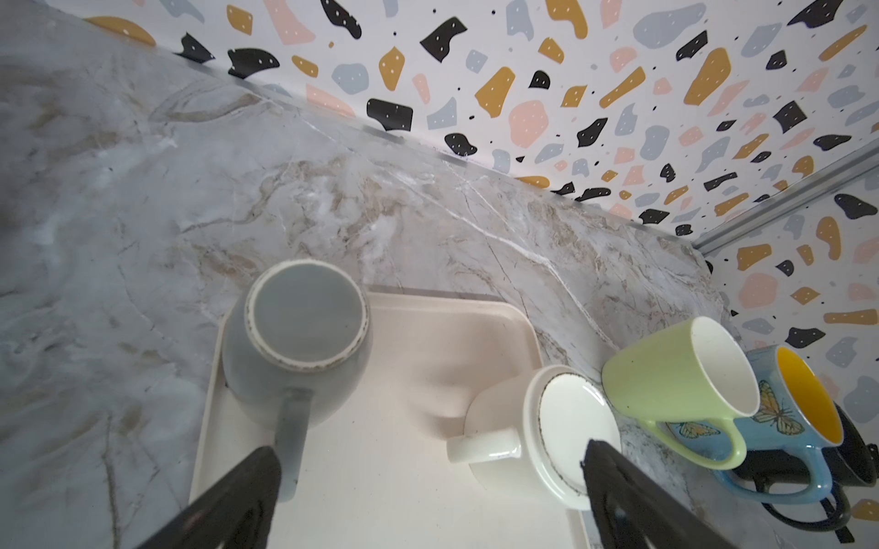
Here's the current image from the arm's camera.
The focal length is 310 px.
Is the grey mug at 305,342's pixel column index in the image higher than the white mug at 546,427's?
no
If a spotlight sweeping sideways lit the white mug at 546,427 first and then the grey mug at 305,342, which way was it moving, right or left?
left
